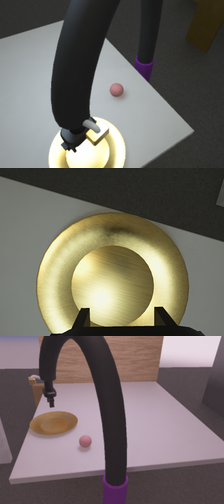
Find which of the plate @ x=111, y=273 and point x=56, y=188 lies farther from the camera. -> point x=56, y=188
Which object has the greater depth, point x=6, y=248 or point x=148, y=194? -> point x=148, y=194
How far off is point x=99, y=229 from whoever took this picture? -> 22.5 centimetres
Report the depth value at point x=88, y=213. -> 23.7 centimetres
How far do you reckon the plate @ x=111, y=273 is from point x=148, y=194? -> 96.5 centimetres
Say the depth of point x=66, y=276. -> 23.3 centimetres
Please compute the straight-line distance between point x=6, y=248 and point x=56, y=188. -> 94.2 centimetres
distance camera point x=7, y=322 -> 24.2 centimetres
